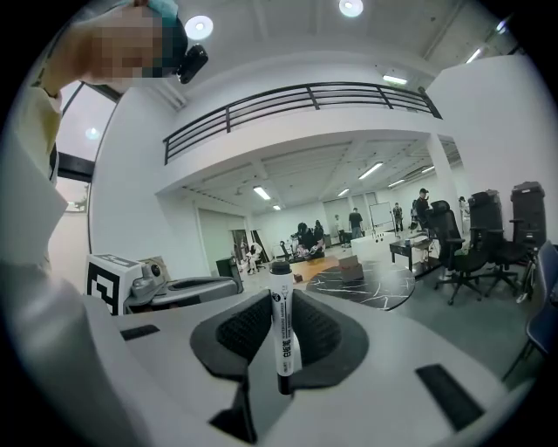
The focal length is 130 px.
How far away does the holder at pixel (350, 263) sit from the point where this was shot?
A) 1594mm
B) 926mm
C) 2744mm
B) 926mm

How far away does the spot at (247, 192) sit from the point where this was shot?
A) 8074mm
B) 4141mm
B) 4141mm

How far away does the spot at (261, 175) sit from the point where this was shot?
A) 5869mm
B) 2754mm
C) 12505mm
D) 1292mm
B) 2754mm

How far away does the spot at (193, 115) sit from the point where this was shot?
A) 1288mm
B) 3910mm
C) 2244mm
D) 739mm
C) 2244mm

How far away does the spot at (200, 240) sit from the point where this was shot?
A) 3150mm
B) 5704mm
A) 3150mm

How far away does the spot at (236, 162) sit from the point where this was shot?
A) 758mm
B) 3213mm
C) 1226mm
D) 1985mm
D) 1985mm

